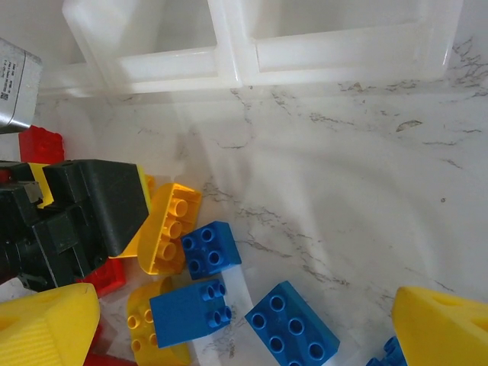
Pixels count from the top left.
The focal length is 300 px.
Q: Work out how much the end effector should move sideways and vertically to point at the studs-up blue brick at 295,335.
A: Right by 2.8 centimeters; down by 7.8 centimeters.
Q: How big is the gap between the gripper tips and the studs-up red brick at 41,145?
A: 28.5 centimeters.
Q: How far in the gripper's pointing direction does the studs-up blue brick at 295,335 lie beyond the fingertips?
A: 5.0 centimeters.
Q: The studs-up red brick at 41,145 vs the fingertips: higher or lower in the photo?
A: Higher.
